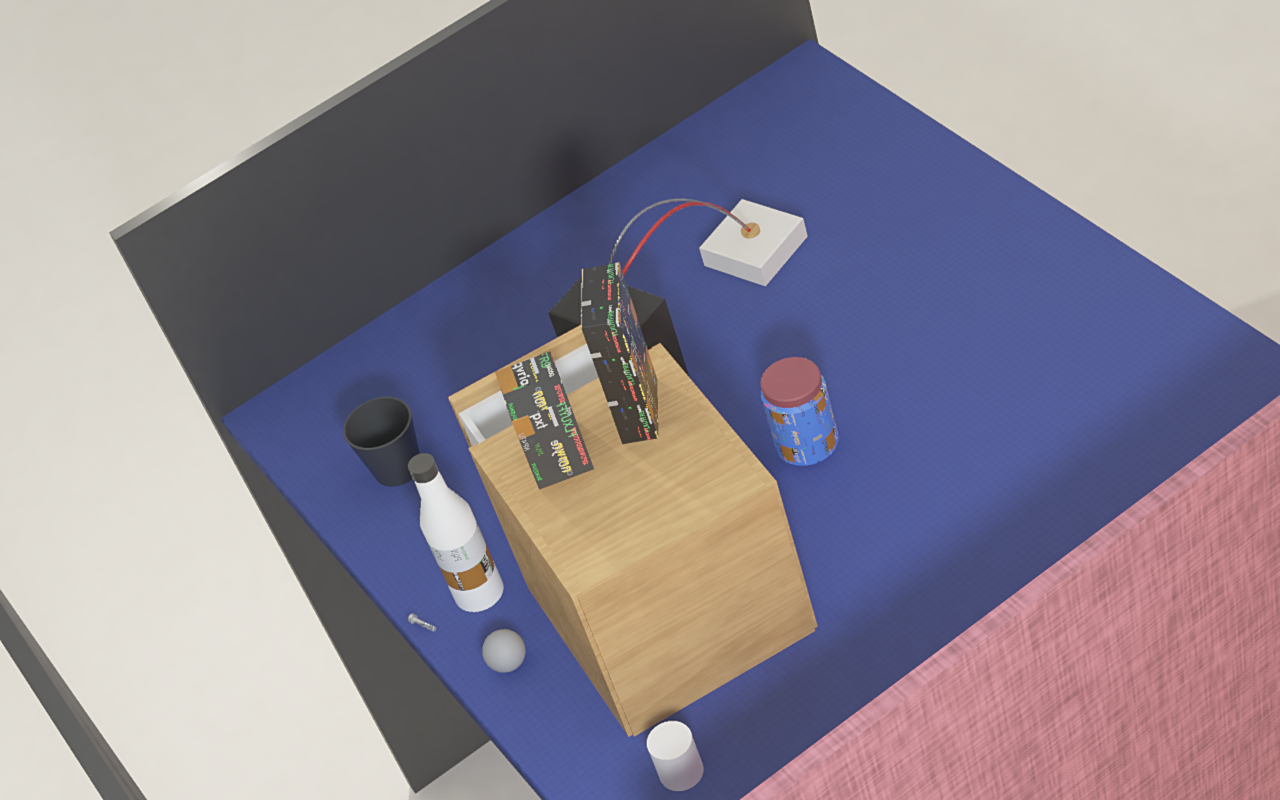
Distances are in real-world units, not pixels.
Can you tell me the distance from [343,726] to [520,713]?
4.145 feet

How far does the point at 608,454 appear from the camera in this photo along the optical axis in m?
2.40

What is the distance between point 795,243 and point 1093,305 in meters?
0.40

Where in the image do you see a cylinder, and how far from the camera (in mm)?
(675, 756), 2348 mm

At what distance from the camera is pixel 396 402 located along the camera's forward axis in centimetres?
278.0

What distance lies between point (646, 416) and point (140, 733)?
174.5cm

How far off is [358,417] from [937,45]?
2141mm

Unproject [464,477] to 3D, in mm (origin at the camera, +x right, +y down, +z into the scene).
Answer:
(-217, 96, 2779)

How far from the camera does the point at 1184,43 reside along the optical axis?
14.387 feet

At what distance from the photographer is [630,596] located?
2313mm

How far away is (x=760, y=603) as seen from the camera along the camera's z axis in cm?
242.0

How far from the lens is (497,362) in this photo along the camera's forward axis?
114.42 inches

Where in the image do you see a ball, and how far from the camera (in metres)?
[503,650], 2.520 metres

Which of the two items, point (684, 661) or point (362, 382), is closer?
point (684, 661)

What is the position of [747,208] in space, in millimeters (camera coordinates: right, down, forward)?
(141, -251, 2943)

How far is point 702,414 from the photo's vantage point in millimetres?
2411

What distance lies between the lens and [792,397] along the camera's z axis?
2580mm

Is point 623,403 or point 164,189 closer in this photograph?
point 623,403

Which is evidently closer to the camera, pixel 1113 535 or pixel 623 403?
pixel 1113 535
